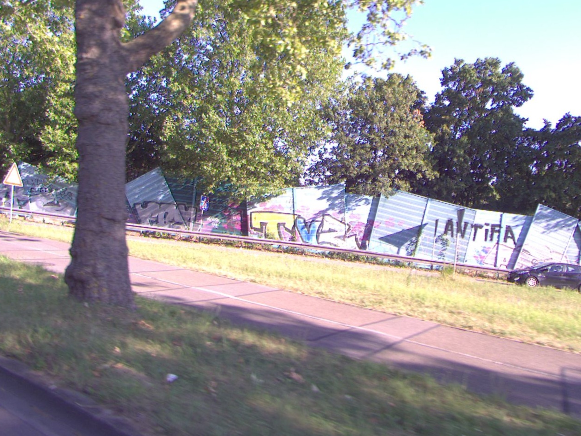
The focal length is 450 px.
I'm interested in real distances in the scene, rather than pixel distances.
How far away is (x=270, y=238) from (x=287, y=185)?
424cm

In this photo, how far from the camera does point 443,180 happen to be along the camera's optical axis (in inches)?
1222

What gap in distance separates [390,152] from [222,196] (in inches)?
442

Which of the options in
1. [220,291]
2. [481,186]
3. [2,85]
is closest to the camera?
[220,291]

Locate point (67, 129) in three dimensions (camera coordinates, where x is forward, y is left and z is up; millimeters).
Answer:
(32054, 14862, 5662)

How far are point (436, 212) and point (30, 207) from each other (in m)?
27.2

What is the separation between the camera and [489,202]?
104 feet

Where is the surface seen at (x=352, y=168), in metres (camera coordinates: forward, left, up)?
(29.77, -4.12, 3.12)

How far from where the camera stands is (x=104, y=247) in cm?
540

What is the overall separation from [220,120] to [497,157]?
20344mm

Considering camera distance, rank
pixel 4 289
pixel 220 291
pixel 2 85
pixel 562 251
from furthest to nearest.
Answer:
pixel 2 85, pixel 562 251, pixel 220 291, pixel 4 289

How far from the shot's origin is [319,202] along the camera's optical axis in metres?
29.4

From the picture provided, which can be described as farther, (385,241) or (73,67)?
(385,241)

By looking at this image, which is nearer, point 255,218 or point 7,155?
point 255,218

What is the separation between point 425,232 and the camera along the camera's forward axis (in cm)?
2821

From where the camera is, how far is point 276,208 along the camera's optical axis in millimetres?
29811

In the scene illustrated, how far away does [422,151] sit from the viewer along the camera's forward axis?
99.1 feet

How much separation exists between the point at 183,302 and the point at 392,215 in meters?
21.9

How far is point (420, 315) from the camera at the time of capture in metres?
9.29

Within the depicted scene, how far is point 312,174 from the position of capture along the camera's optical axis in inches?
1236

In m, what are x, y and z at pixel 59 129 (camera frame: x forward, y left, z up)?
(31.47, 15.07, 5.55)

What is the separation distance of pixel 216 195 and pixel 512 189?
23213mm

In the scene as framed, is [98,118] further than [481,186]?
No
